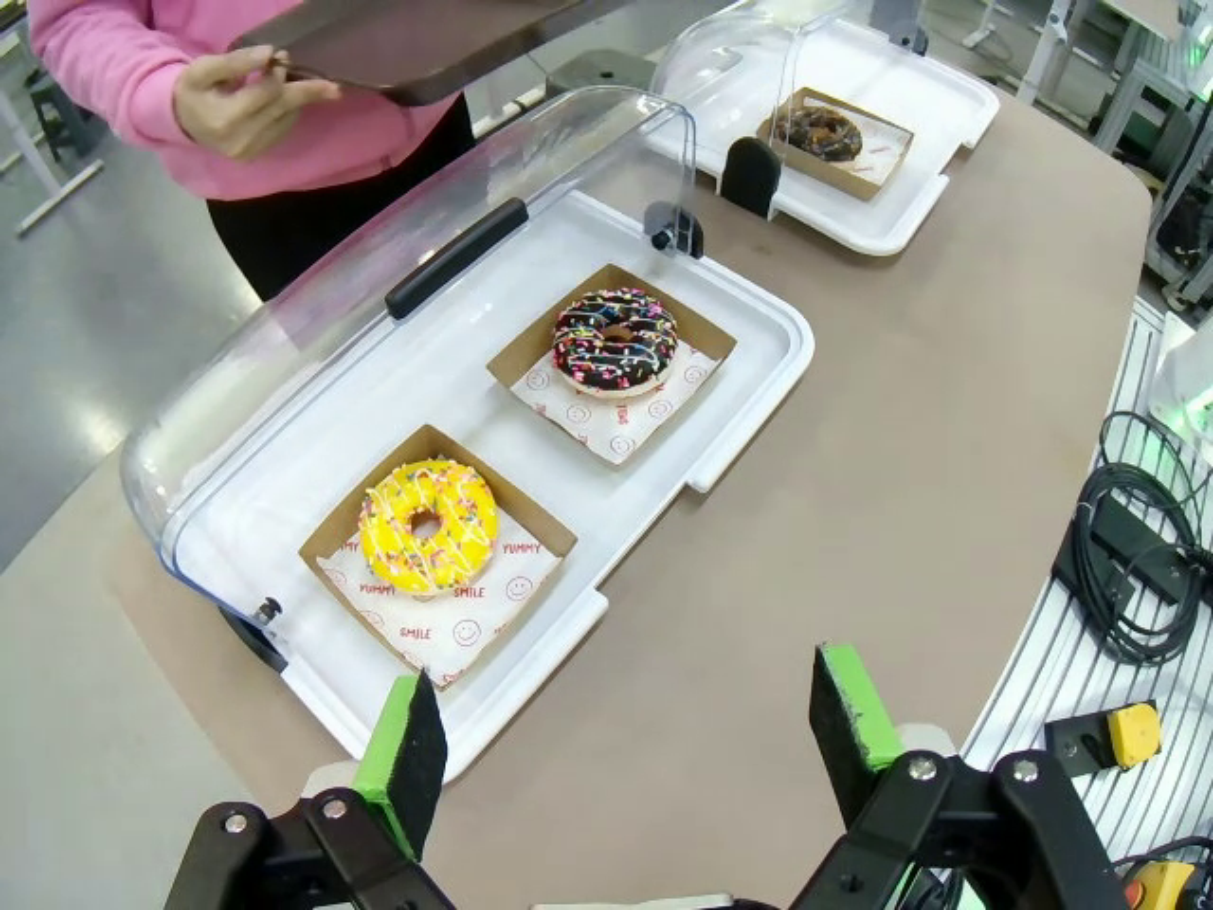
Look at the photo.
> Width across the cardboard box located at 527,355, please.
13.7 cm.
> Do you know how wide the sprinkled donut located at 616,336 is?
9.1 cm.
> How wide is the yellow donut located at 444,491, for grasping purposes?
9.3 cm.
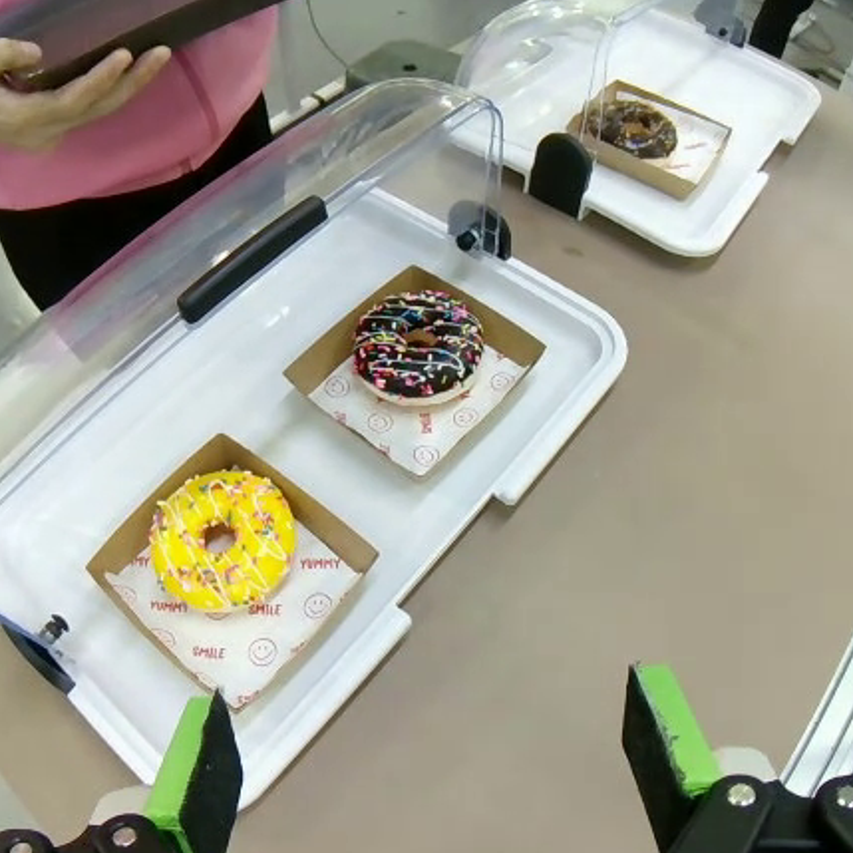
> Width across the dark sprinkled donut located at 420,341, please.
9.0 cm.
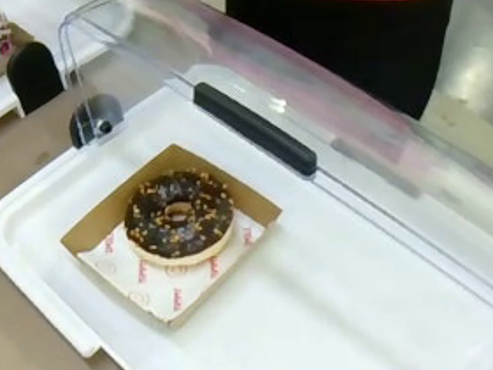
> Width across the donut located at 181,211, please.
9.2 cm.
